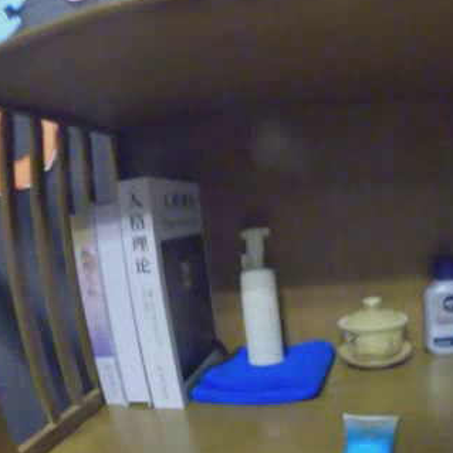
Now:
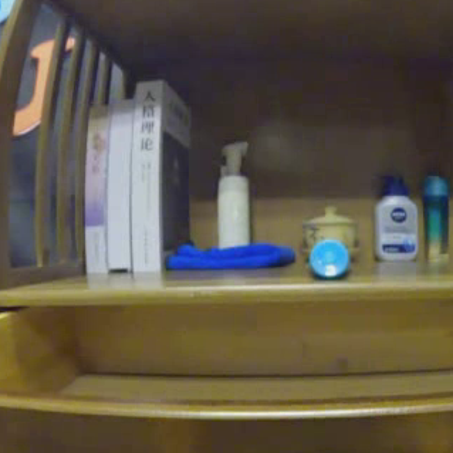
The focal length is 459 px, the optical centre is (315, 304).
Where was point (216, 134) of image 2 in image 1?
[233, 212]
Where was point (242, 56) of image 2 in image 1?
[247, 108]
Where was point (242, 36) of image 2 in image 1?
[241, 91]
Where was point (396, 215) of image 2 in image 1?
[449, 303]
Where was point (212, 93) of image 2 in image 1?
[224, 162]
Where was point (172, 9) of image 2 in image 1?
[138, 76]
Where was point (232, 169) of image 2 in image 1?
[254, 260]
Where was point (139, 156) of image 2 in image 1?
[137, 280]
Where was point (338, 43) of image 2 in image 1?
[367, 87]
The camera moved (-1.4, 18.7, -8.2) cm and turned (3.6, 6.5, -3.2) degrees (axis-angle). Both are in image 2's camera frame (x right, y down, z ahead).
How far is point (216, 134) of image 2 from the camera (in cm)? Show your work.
Match in image 1: (233, 212)
Lens distortion: too large to triangulate
Depth ≈ 63.9 cm
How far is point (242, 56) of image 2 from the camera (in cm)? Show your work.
Match in image 1: (247, 108)
Lens distortion: too large to triangulate
Depth ≈ 59.3 cm
